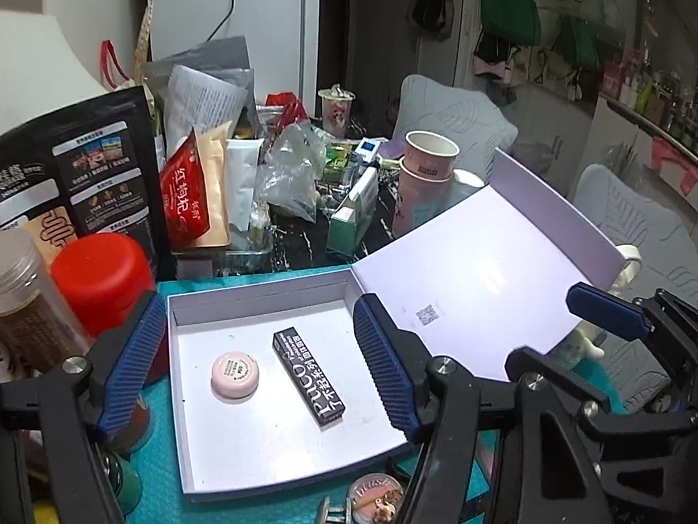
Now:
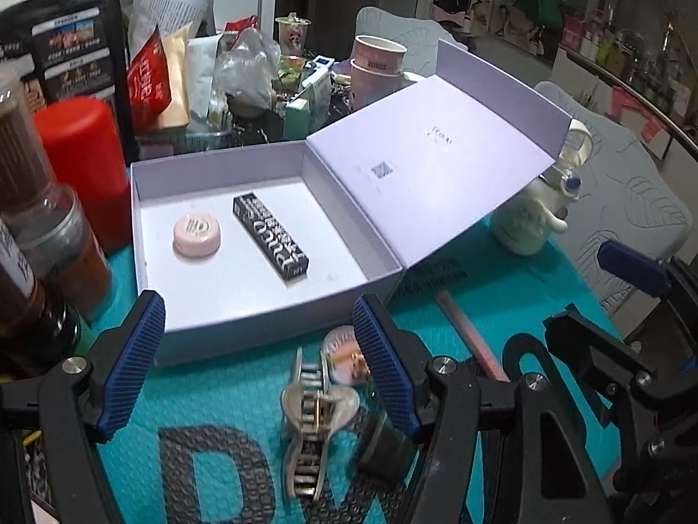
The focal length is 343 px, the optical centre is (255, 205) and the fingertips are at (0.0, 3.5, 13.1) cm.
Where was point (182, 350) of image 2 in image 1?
[217, 497]
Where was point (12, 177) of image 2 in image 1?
[43, 354]
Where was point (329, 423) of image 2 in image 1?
out of view
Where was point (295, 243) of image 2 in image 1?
[333, 389]
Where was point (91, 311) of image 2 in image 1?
[129, 448]
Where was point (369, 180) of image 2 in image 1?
[414, 326]
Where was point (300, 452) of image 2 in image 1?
out of view
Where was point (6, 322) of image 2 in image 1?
[45, 473]
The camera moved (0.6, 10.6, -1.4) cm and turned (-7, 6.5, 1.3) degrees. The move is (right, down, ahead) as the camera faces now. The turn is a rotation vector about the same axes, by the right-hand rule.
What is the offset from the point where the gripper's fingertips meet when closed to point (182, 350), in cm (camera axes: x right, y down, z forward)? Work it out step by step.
In image 1: (217, 497)
Lens distortion: too large to triangulate
Depth by eye ~ 24.9 cm
Right of the camera ~ -5.7 cm
Down from the camera ~ 11.4 cm
From the fingertips = (right, down, depth) - fingertips = (-5.7, 11.4, 24.9) - (0.0, 3.5, 13.1) = (-5.7, 7.9, 11.8) cm
If I closed now, would that point be between the fingertips? no
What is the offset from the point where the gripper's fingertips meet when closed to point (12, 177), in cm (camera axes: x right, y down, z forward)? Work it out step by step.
In image 1: (43, 354)
Lens distortion: too large to triangulate
Depth by eye ~ 20.3 cm
Right of the camera ~ -17.6 cm
Down from the camera ~ -2.0 cm
From the fingertips = (right, down, depth) - fingertips = (-17.6, -2.0, 20.3) - (0.0, 3.5, 13.1) = (-17.6, -5.5, 7.2) cm
If I closed now, would that point be between the fingertips? no
